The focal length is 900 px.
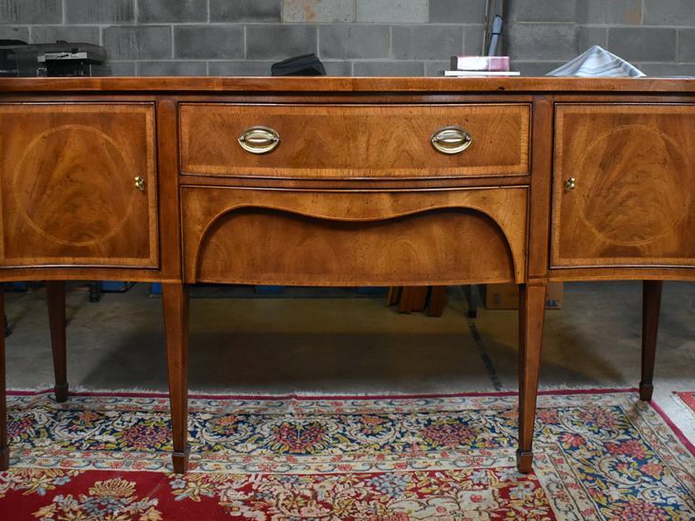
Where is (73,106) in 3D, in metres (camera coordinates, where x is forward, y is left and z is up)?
(1.92, 0.58, 0.33)

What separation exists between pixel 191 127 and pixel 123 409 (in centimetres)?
95

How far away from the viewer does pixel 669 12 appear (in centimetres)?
407

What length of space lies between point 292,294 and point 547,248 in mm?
2034

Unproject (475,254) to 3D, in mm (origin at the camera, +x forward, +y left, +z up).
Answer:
(1995, -282, 13)

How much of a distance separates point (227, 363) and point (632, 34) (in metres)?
2.44

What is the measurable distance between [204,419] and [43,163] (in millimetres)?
836

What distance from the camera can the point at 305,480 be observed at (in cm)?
208

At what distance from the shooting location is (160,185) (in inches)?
76.4

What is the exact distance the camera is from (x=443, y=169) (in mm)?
1915

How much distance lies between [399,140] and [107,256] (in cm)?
69

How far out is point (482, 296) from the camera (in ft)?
12.1

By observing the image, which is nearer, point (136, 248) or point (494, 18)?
point (136, 248)

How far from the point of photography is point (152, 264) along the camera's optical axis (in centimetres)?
199

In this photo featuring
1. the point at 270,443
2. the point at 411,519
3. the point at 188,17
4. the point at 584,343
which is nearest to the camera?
the point at 411,519

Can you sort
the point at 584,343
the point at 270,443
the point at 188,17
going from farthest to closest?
the point at 188,17 → the point at 584,343 → the point at 270,443

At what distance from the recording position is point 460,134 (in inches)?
75.1

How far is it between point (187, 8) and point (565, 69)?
1645 millimetres

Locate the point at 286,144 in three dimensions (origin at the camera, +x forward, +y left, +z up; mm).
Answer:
(1906, 128, 243)

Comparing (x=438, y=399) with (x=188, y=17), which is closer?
(x=438, y=399)

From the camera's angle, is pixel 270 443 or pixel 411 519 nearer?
pixel 411 519

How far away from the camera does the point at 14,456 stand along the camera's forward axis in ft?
7.23

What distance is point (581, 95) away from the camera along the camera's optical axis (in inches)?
75.4
